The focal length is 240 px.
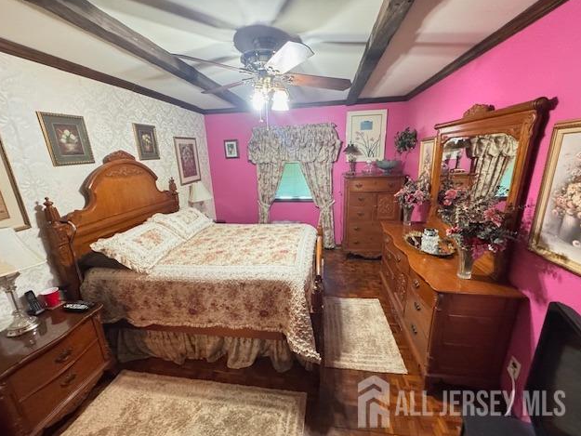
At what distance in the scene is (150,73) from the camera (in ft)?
7.41

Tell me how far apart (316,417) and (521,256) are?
65.0 inches

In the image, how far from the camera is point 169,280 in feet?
5.97

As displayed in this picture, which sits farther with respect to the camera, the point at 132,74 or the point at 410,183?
the point at 410,183

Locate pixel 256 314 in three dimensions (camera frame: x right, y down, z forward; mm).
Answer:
(-258, 724, 1764)

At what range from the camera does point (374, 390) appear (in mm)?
1717

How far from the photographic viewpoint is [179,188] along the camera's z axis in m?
3.41

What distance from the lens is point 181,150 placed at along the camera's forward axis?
11.3ft

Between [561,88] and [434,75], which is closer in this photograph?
[561,88]

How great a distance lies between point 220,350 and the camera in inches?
79.8

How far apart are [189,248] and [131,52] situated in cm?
162

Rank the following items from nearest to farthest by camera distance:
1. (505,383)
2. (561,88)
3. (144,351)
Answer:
(561,88)
(505,383)
(144,351)

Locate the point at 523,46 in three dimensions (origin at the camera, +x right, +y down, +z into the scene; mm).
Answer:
(1400, -1026, 1438)

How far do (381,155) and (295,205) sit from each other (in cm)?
163

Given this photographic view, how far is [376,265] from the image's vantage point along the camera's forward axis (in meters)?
3.50

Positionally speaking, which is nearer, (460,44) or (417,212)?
(460,44)

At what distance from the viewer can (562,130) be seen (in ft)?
3.87

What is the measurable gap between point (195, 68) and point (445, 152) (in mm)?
2451

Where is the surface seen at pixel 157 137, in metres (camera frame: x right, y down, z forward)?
(-1.66, -1.01, 2.97)

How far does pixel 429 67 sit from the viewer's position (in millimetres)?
2260

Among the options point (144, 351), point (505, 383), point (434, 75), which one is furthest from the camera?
point (434, 75)

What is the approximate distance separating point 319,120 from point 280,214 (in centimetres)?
170

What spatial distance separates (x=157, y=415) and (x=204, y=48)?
263 cm
